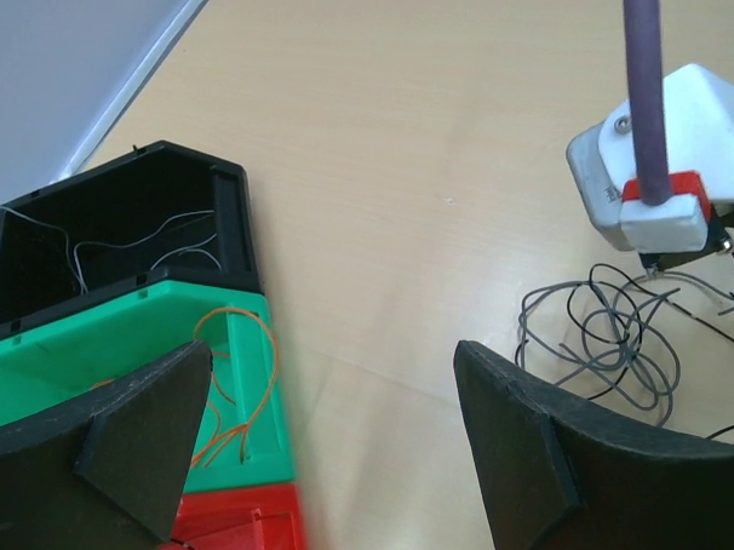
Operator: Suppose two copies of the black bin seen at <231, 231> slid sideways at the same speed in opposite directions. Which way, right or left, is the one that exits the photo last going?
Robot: Right.
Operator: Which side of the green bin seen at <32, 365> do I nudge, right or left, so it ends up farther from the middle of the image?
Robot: Right.
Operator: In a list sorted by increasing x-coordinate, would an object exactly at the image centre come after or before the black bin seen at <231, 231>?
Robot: After.
